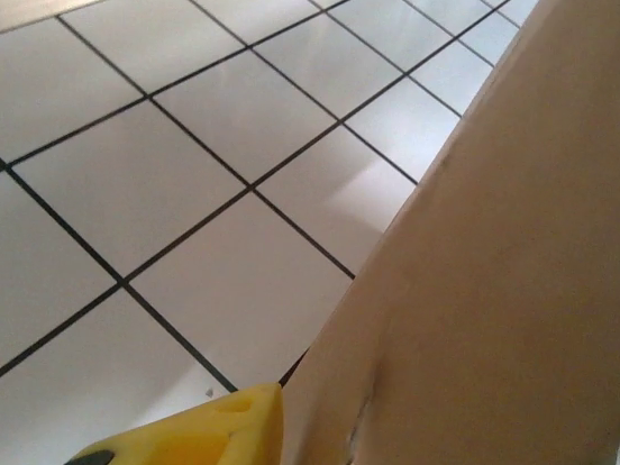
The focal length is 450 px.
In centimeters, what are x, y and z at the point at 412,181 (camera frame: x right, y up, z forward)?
(7.8, 3.9, 33.5)

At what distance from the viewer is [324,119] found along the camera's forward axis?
1.136ft

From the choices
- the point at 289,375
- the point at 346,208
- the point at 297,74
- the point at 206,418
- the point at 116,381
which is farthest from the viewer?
the point at 297,74

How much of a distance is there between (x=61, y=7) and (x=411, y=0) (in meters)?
0.33

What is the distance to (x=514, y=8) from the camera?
52.3 cm

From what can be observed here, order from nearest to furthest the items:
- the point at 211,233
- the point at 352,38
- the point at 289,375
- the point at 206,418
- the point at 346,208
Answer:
the point at 206,418
the point at 289,375
the point at 211,233
the point at 346,208
the point at 352,38

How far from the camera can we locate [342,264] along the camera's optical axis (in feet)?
0.93

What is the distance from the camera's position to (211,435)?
71 mm

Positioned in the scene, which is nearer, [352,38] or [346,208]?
[346,208]

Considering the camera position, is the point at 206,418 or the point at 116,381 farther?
the point at 116,381

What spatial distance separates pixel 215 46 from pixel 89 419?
28.1 centimetres

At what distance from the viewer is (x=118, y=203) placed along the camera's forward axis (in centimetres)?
26.7

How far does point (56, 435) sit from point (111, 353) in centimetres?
4.2

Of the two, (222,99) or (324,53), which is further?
(324,53)

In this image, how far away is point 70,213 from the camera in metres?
0.26

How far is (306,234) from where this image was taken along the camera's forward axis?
0.29 meters

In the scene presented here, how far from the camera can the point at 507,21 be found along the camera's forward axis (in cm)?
50.0

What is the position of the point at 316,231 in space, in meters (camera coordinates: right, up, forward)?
(0.004, 0.000, 0.291)

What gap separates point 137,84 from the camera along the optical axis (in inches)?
12.55

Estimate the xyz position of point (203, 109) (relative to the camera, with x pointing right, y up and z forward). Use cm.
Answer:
(-7.5, 8.8, 32.2)

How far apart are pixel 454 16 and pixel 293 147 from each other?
284mm

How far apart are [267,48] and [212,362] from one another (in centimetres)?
26.1

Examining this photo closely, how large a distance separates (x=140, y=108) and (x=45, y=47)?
8.1 centimetres
